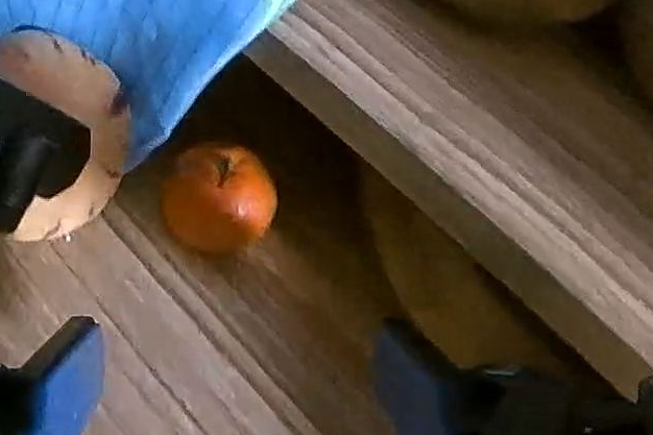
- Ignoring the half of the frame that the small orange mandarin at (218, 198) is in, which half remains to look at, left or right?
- right
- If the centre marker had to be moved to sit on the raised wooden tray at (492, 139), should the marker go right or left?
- right
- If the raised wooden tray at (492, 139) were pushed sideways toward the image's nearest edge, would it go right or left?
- right
